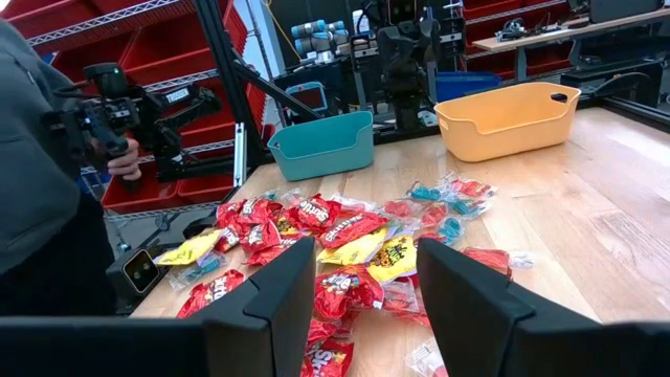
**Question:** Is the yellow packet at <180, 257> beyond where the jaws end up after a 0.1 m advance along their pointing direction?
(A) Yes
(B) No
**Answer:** (A)

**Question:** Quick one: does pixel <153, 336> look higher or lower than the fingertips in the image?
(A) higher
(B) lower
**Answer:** (B)

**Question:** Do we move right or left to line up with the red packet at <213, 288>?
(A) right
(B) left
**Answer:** (B)

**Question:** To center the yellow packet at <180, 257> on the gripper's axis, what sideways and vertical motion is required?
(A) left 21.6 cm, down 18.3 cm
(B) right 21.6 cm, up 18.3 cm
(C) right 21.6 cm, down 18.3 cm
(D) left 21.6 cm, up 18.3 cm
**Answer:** (A)

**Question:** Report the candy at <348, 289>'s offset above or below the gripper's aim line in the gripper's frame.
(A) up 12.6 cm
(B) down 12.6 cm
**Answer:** (B)

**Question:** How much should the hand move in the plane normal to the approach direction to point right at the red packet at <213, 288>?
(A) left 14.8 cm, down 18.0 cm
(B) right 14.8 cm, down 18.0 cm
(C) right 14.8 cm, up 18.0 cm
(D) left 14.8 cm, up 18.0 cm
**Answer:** (A)

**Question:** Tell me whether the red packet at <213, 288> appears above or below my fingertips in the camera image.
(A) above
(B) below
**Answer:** (B)

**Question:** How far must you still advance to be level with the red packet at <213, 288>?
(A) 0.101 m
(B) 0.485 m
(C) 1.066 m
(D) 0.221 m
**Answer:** (D)

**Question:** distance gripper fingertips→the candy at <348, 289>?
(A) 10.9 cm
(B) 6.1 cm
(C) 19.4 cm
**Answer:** (C)

